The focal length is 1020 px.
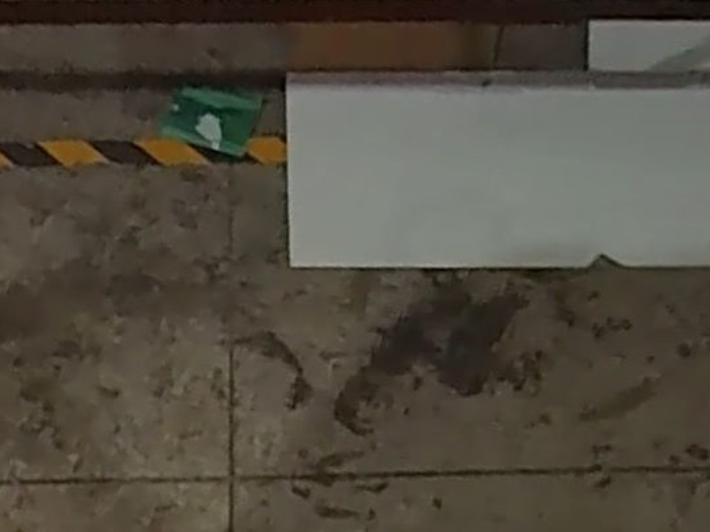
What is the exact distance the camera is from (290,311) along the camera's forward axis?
1363 mm

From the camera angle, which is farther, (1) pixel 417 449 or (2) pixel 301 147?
(2) pixel 301 147

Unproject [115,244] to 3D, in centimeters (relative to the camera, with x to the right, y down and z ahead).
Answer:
(-33.6, -3.1, 140.7)

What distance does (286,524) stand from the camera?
1.175 metres

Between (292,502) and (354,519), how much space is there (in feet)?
0.250

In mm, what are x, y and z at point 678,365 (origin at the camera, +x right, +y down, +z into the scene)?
(411, 129, 1336)

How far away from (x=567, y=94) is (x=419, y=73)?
8.85 inches

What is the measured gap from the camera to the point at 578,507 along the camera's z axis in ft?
3.987

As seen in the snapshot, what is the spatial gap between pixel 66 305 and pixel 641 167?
0.843 metres

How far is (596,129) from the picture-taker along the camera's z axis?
154.9cm

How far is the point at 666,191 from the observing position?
4.936 feet

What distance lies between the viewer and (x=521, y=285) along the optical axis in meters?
1.412

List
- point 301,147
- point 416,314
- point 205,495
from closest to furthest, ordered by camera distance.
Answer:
point 205,495
point 416,314
point 301,147

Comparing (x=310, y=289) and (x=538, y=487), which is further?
(x=310, y=289)

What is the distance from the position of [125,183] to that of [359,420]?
0.521 m

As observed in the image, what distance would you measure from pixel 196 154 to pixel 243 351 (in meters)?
0.371

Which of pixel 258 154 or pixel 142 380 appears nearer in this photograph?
pixel 142 380

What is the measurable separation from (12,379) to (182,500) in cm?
27.8

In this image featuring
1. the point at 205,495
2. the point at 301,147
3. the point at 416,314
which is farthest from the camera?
the point at 301,147

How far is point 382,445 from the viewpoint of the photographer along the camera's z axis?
125.5 centimetres

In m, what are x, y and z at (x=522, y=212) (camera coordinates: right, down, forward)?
(0.235, -0.075, 1.473)

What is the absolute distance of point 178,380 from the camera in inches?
50.75

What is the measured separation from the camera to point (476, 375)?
4.295 ft
